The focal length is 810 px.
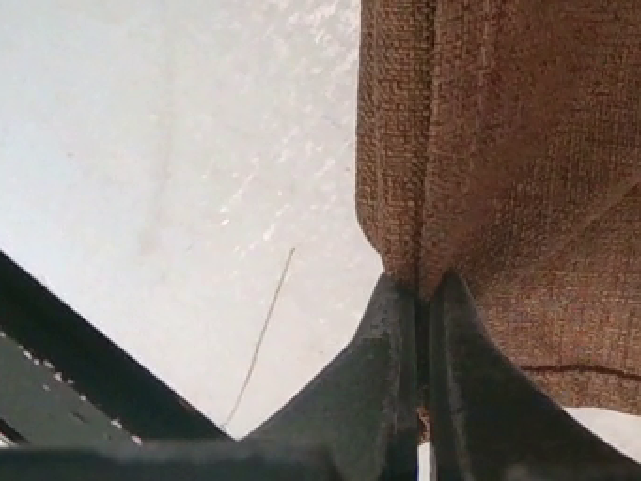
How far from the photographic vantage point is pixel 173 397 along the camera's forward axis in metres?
0.26

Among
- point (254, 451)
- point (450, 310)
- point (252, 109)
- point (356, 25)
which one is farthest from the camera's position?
point (252, 109)

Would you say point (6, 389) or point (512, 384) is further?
point (6, 389)

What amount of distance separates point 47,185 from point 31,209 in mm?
11

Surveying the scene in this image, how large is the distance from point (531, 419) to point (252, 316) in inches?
5.77

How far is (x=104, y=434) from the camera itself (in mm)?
272

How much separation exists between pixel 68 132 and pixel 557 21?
129mm

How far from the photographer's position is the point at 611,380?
0.620ft

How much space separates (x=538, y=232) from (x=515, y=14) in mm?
56

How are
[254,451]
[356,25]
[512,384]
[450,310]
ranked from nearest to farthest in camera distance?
[254,451]
[512,384]
[450,310]
[356,25]

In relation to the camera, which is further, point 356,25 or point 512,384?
point 356,25

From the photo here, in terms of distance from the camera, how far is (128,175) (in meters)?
0.21

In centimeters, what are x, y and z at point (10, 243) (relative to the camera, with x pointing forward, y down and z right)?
(24.2, 0.0, -8.6)

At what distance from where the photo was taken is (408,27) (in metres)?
0.13

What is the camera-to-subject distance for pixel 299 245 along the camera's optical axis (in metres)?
0.20

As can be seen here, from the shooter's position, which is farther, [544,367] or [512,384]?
[544,367]

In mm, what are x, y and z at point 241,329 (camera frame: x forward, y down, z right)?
(228, 24, -21)

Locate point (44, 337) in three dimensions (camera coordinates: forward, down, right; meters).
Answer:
(0.262, 0.029, -0.083)

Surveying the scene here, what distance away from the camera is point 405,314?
12.3cm

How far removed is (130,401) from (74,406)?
0.066ft

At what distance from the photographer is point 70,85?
0.20 meters

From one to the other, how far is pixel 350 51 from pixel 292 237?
0.05 m

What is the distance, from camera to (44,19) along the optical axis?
7.73 inches
